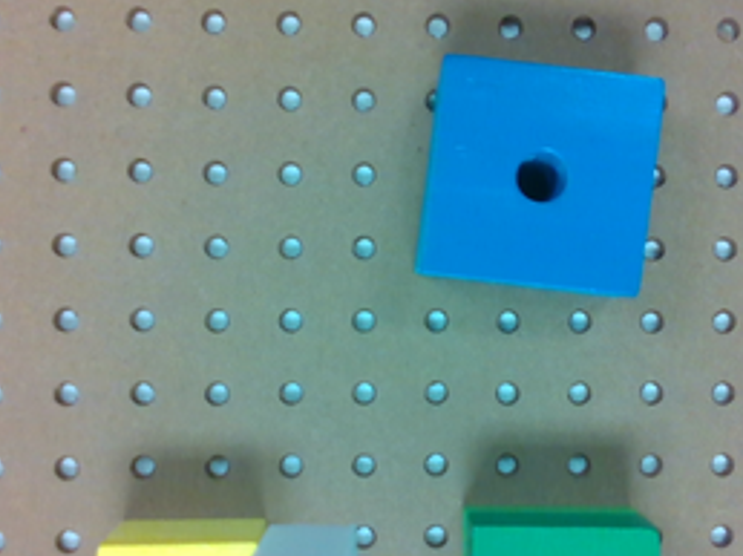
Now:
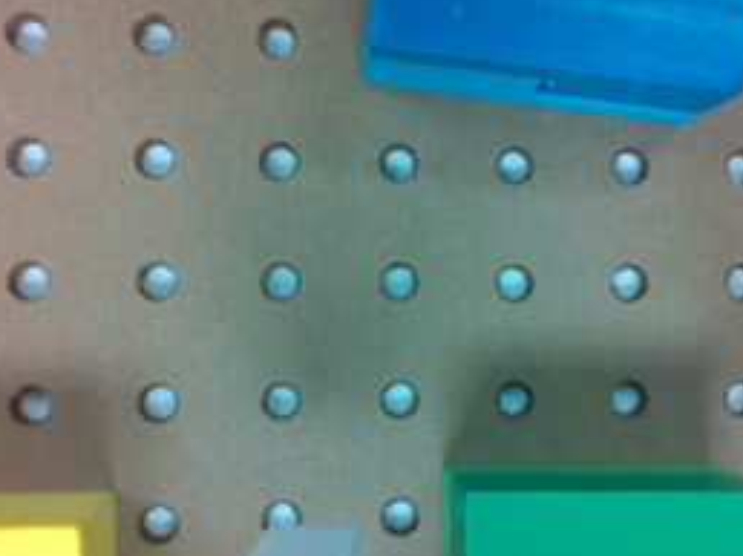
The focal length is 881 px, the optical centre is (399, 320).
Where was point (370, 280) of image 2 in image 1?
[418, 392]
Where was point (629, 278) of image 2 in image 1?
[579, 389]
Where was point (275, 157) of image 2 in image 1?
[361, 316]
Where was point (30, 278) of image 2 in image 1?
[217, 390]
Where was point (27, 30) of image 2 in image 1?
[215, 242]
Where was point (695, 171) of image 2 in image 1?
[621, 324]
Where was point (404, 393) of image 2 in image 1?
[439, 460]
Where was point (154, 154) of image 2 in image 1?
[289, 316]
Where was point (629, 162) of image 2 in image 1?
[580, 317]
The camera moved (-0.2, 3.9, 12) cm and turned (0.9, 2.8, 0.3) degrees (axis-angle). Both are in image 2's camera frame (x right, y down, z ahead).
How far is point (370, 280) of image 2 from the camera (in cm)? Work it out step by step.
In image 1: (418, 392)
Lens distortion: small
With the camera's turn undone = (418, 392) rotated by (-0.9, -2.8, -0.3) degrees = (375, 406)
Disparity in y = 406 - 280 = 126 px
Pixels from centre = 406 - 320 = 86 px
Depth = (focal length × move down - pixels from centre × move ahead) / disparity = (881 × 3.9 - 86 × 12) / 126 = (3435.9 - 1032) / 126 = 2403.9 / 126 = 19.1 cm
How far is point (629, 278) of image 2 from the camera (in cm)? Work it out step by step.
In image 1: (579, 389)
Lens distortion: small
With the camera's turn undone = (579, 389) rotated by (-0.9, -2.8, -0.3) degrees = (535, 401)
Disparity in y = 401 - 278 = 123 px
Pixels from centre = 401 - 320 = 81 px
Depth = (focal length × move down - pixels from centre × move ahead) / disparity = (881 × 3.9 - 81 × 12) / 123 = (3435.9 - 972) / 123 = 2463.9 / 123 = 20.0 cm
